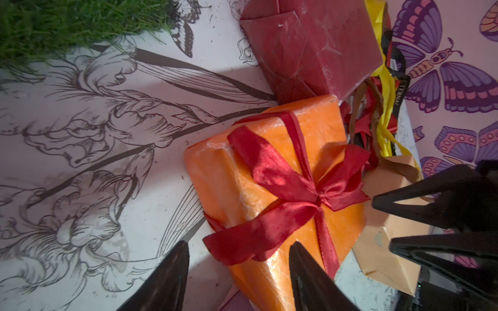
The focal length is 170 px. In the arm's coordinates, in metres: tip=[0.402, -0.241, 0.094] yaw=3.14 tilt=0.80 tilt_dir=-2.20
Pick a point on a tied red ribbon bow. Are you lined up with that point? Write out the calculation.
Tied red ribbon bow: at (255, 239)
Going straight down, the gripper lands at: (231, 245)
Gap right in the picture ≈ 0.011 m
Gap up in the picture ≈ 0.003 m
Picture right, in the arm's axes = (cos(yaw), sin(yaw)) = (cos(3.14), sin(3.14)) = (-1.000, 0.002)
Picture up, in the arm's axes = (-sin(yaw), cos(yaw)) = (-0.002, -1.000)
Move = gap right × picture right + gap up × picture up = 0.011 × (-1.000, 0.002) + 0.003 × (-0.002, -1.000) = (-0.011, -0.003) m
New position = tip + move = (0.402, -0.241) + (-0.011, -0.003) = (0.391, -0.244) m
Length of the move = √((-0.011)² + (-0.003)²) = 0.011 m
Lined up (within 0.02 m)? 0.011 < 0.02, so yes
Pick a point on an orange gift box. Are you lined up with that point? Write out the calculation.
Orange gift box: at (234, 199)
Going straight down, the gripper lands at: (231, 245)
Gap right in the picture ≈ 0.001 m
Gap up in the picture ≈ 0.025 m
Picture right, in the arm's axes = (cos(yaw), sin(yaw)) = (cos(3.14), sin(3.14)) = (-1.000, 0.002)
Picture up, in the arm's axes = (-sin(yaw), cos(yaw)) = (-0.002, -1.000)
Move = gap right × picture right + gap up × picture up = 0.001 × (-1.000, 0.002) + 0.025 × (-0.002, -1.000) = (-0.001, -0.025) m
New position = tip + move = (0.402, -0.241) + (-0.001, -0.025) = (0.401, -0.266) m
Length of the move = √((-0.001)² + (-0.025)²) = 0.025 m
Lined up (within 0.02 m)? 0.025 ≥ 0.02, so no
